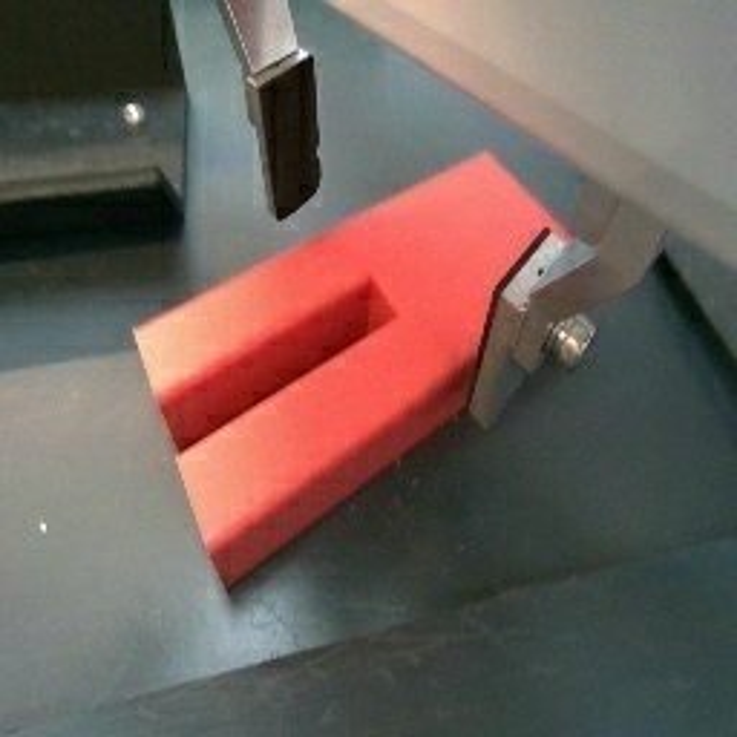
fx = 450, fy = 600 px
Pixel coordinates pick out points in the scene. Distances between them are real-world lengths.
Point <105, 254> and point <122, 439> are 7.1 centimeters apart.
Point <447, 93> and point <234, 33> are 15.9 centimeters apart.
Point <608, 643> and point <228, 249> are 16.8 centimeters apart.
